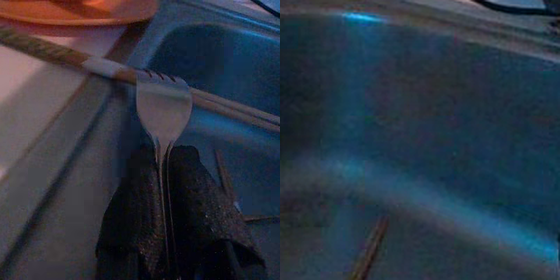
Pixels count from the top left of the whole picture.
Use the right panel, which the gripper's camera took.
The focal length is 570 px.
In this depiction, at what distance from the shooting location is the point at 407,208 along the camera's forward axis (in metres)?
0.51

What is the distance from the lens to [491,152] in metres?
0.47

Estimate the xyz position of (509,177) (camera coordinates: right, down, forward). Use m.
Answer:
(0.072, 0.031, 0.472)

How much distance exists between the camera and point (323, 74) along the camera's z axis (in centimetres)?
49.4

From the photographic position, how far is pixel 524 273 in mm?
458

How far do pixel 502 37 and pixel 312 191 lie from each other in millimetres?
216

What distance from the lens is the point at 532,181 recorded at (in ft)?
1.52

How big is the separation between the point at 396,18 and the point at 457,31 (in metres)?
0.06

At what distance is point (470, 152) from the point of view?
48.2cm

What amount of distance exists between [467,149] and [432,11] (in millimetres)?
122

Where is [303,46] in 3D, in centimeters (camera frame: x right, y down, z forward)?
(-10.2, -8.1, 48.2)

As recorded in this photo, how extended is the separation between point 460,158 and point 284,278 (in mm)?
178

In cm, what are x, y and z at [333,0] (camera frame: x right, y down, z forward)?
(-7.9, -12.5, 50.6)

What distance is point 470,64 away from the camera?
46.1 centimetres

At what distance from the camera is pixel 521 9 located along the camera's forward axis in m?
0.51

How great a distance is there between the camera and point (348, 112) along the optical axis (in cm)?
50.8

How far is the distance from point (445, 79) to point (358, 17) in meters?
0.09
